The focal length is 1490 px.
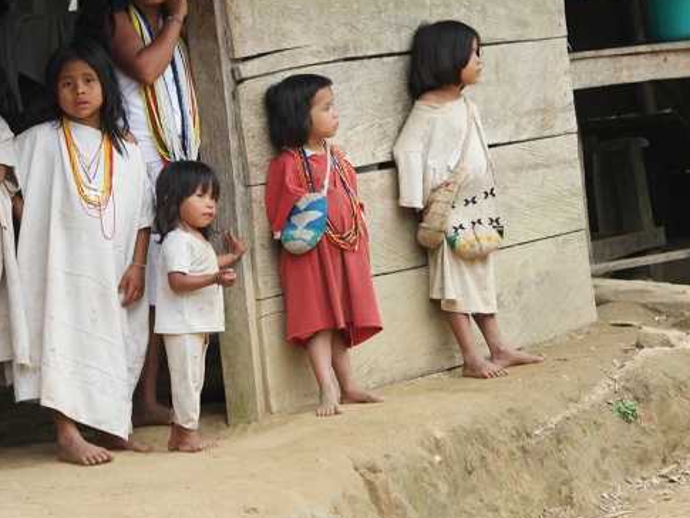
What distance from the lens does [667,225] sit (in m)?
9.84

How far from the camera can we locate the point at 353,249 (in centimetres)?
517

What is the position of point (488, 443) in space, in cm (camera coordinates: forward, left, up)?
(509, -48, -62)

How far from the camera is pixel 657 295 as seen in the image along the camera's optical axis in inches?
266

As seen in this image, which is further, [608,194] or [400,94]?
[608,194]

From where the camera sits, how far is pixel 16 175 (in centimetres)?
474

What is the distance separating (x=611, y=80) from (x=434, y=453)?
8.12 ft

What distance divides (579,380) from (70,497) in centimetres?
216

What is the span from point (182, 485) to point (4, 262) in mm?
922

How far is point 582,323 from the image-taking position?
20.8 ft

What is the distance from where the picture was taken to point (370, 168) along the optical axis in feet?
18.2

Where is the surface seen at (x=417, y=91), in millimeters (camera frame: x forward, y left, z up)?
(5593, -273, 628)

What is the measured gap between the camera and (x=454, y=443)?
16.3ft

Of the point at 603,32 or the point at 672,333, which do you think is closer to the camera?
the point at 672,333

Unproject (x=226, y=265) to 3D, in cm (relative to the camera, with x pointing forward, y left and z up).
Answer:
(486, 38, -2)

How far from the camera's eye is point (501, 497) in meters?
5.08

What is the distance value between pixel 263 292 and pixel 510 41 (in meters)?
1.64

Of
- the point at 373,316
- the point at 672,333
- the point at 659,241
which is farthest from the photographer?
the point at 659,241

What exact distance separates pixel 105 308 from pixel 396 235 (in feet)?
4.29

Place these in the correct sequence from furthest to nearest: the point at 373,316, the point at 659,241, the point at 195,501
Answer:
the point at 659,241
the point at 373,316
the point at 195,501

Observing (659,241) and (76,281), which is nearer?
(76,281)

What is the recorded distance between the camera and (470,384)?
5477mm

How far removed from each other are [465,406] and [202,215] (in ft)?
3.75
